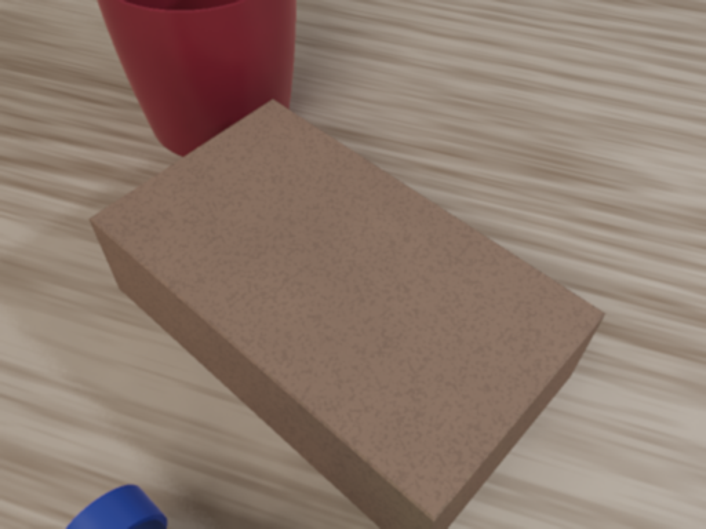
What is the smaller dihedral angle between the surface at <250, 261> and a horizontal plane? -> 0°
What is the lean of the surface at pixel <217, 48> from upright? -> 3°
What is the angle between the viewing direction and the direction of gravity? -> 37°
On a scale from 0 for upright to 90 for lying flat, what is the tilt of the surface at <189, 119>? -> 7°
